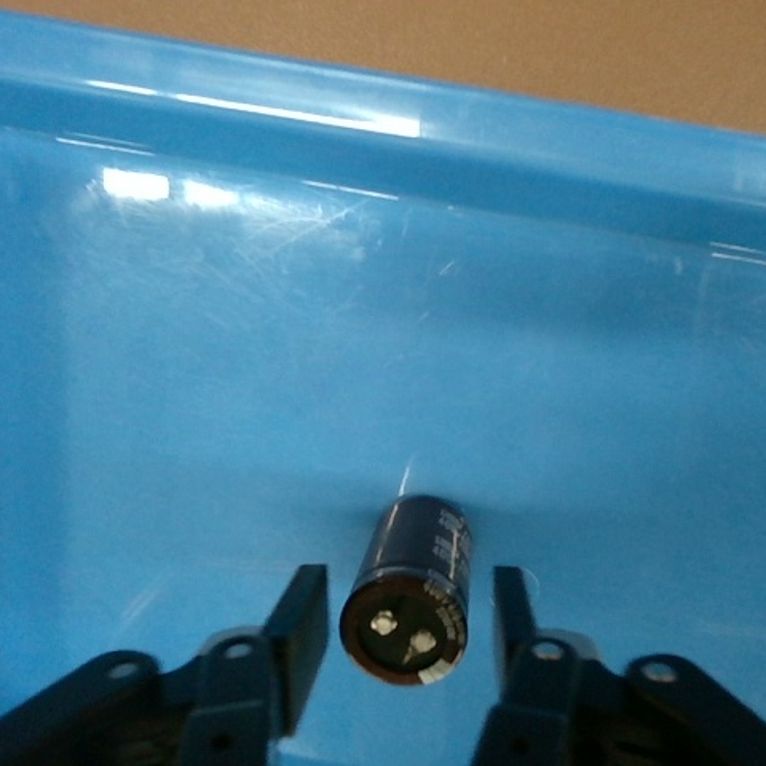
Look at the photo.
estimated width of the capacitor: 2.7 cm
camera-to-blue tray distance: 13.5 cm
